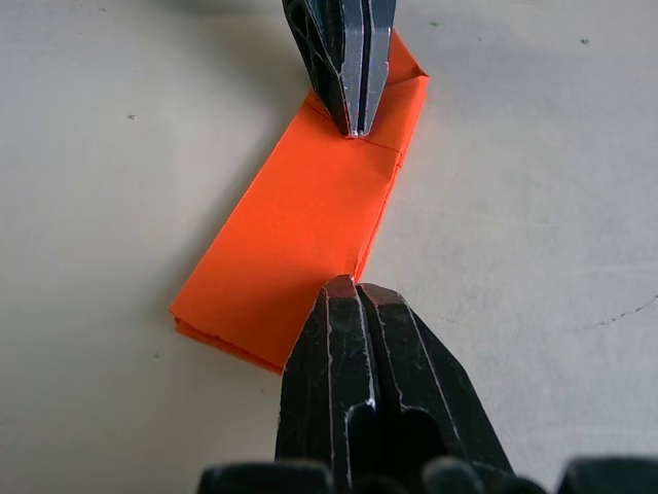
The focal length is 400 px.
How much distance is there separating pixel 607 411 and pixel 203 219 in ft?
0.362

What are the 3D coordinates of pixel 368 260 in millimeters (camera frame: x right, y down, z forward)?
(10, 5, 104)

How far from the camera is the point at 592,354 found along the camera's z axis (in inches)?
4.06

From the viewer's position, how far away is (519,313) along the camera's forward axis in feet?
0.342

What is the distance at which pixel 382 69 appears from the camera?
11.6 cm

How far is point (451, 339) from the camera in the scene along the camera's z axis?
9.8 cm

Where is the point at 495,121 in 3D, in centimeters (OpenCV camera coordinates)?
(5.5, -4.0, 13.2)

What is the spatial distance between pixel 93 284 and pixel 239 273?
3.2 cm

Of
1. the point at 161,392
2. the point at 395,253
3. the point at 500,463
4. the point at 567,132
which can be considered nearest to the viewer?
the point at 500,463

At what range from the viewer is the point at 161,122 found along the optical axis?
0.111 meters

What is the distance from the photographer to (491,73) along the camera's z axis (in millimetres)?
143

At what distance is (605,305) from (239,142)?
0.365 feet

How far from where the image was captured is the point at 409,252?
0.353 ft

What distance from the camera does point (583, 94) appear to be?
0.485ft

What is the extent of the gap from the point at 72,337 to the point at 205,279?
0.029m

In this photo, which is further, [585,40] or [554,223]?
[585,40]

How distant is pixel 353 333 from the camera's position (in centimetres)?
7.0

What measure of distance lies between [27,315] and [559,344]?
0.407 ft

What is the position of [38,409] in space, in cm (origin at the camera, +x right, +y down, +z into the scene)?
(-5.6, 3.2, 7.7)

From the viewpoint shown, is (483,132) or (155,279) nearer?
(155,279)

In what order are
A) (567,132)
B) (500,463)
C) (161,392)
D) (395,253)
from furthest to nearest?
(567,132), (395,253), (161,392), (500,463)

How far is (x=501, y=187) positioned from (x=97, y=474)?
0.122m
